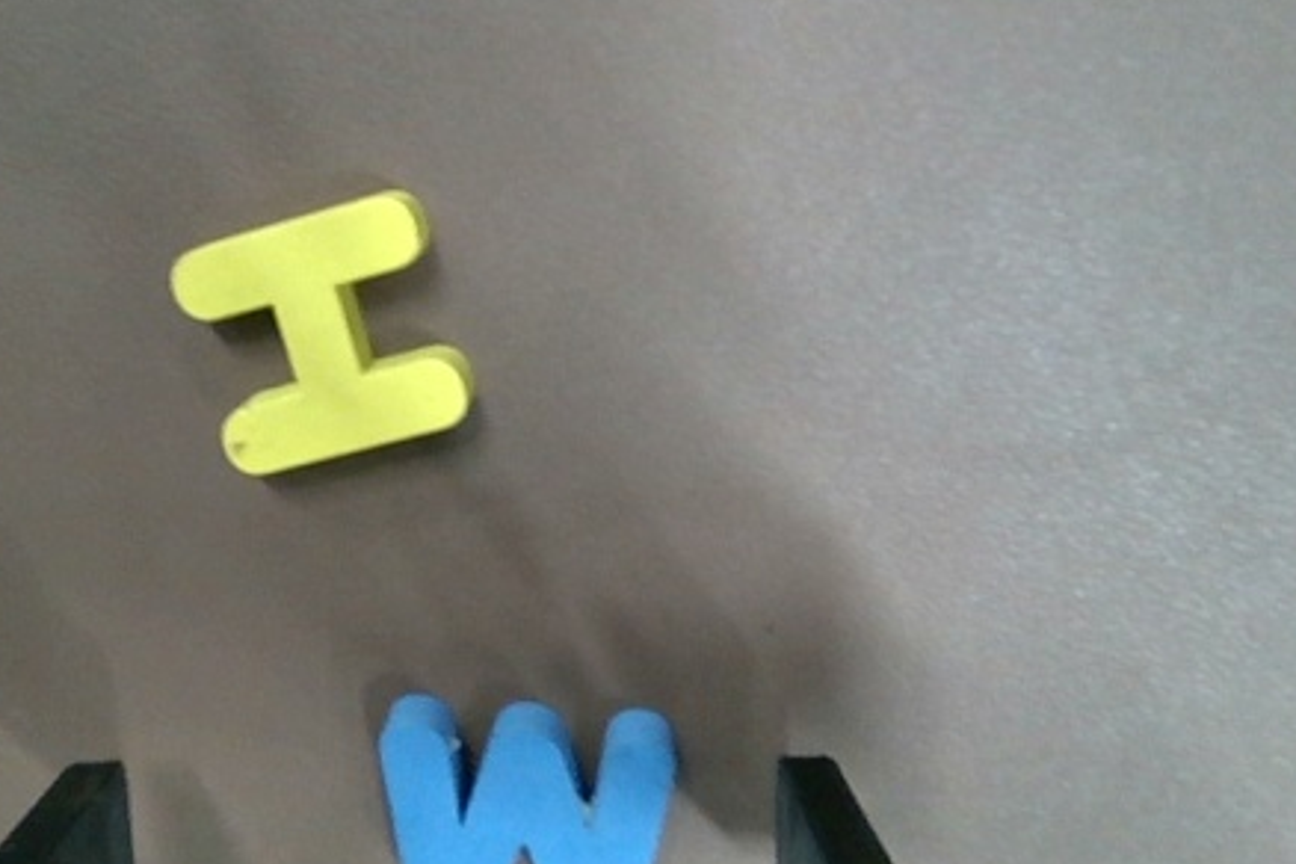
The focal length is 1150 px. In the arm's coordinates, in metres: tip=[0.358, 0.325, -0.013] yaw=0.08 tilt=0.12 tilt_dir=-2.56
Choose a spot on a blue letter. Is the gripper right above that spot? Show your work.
Blue letter: at (460, 832)
Spot straight below the gripper: (455, 779)
Error right in the picture ≈ 0.003 m
Error up in the picture ≈ -0.001 m
Picture right, in the arm's axes = (cos(yaw), sin(yaw)) = (cos(0.08), sin(0.08)) = (0.997, 0.080)
Picture up, in the arm's axes = (-sin(yaw), cos(yaw)) = (-0.080, 0.997)
Move = error right × picture right + error up × picture up = 0.003 × (0.997, 0.080) + (-0.001) × (-0.080, 0.997) = (0.003, -0.001) m
New position = tip + move = (0.358, 0.325) + (0.003, -0.001) = (0.361, 0.324) m
Length of the move = √(0.003² + (-0.001)²) = 0.003 m
Lined up (within 0.02 m)? 0.003 < 0.02, so yes
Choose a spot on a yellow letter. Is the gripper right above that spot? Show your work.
Yellow letter: at (350, 400)
Spot straight below the gripper: (455, 779)
Error right in the picture ≈ -0.009 m
Error up in the picture ≈ 0.058 m
Picture right, in the arm's axes = (cos(yaw), sin(yaw)) = (cos(0.08), sin(0.08)) = (0.997, 0.080)
Picture up, in the arm's axes = (-sin(yaw), cos(yaw)) = (-0.080, 0.997)
Move = error right × picture right + error up × picture up = -0.009 × (0.997, 0.080) + 0.058 × (-0.080, 0.997) = (-0.014, 0.057) m
New position = tip + move = (0.358, 0.325) + (-0.014, 0.057) = (0.344, 0.382) m
Length of the move = √((-0.014)² + 0.057²) = 0.059 m
Lined up (within 0.02 m)? 0.059 ≥ 0.02, so no
